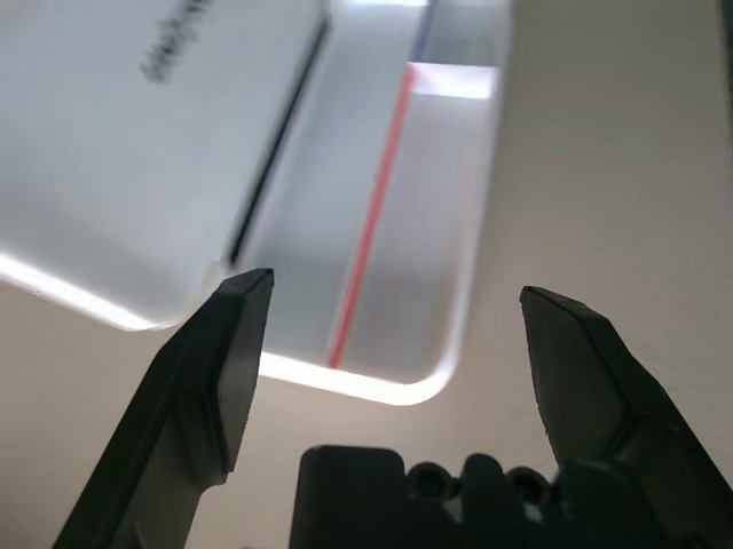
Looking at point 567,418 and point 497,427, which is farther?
point 497,427

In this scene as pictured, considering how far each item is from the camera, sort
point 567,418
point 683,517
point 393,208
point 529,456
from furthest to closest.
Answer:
point 393,208
point 529,456
point 567,418
point 683,517

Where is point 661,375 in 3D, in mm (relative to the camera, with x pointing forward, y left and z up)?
(143, -94, -32)

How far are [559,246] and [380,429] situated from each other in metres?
0.095

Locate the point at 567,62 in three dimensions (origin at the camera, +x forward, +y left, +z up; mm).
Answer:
(213, -96, 102)

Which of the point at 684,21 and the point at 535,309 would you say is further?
the point at 684,21

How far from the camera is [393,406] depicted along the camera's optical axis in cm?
15.9

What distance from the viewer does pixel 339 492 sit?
0.060 m

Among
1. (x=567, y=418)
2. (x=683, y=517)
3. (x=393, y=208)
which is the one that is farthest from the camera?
(x=393, y=208)

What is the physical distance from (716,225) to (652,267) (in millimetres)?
27

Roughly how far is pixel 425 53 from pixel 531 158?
3.33 inches

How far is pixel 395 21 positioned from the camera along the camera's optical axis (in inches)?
9.59

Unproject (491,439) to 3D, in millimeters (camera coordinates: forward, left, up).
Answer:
(147, -41, -53)

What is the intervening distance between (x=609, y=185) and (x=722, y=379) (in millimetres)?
80

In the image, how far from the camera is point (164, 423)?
0.225 ft

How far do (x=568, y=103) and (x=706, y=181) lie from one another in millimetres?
65

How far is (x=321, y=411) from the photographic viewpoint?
162 mm

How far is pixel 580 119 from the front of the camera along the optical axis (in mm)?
197

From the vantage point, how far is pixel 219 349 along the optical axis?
83mm

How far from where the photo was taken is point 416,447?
15.1 centimetres

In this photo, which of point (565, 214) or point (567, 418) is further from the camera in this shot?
point (565, 214)

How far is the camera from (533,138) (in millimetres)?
198

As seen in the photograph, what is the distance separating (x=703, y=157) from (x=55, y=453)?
0.275m
